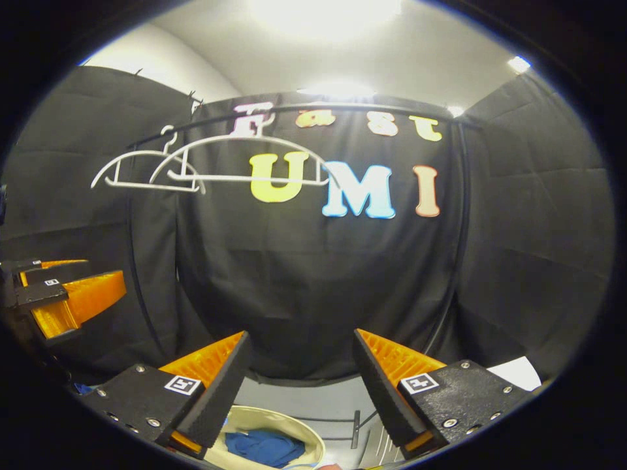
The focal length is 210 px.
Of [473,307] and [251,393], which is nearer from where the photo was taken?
[473,307]

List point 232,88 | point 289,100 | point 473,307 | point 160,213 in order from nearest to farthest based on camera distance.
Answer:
point 473,307, point 160,213, point 289,100, point 232,88

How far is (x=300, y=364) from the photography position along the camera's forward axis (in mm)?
954

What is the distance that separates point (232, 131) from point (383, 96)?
0.999 metres

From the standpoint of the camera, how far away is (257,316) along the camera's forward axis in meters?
0.899

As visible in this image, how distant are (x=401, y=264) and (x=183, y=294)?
3.719ft

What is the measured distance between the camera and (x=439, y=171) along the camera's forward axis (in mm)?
918

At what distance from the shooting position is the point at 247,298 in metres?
0.895

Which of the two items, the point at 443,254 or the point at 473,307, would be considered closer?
the point at 473,307

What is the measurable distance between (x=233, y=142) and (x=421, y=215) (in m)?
1.135

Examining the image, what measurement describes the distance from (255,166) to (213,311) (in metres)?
0.908

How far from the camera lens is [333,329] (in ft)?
3.088

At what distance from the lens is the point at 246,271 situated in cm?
93.1

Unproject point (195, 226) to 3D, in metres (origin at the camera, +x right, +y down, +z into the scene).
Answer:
(-0.596, -0.050, 0.943)

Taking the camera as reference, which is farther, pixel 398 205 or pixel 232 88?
pixel 232 88

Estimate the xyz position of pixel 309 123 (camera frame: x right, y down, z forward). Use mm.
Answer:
(-12, -734, 1051)

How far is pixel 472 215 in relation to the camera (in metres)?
0.757

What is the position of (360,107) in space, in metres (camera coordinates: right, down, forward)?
(0.092, -0.276, 0.323)

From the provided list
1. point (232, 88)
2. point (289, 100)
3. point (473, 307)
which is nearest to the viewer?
point (473, 307)

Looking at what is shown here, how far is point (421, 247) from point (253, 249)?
802 mm

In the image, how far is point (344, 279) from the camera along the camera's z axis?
913 mm

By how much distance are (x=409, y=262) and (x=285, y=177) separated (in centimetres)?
77.5

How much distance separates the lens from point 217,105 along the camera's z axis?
3.588 feet
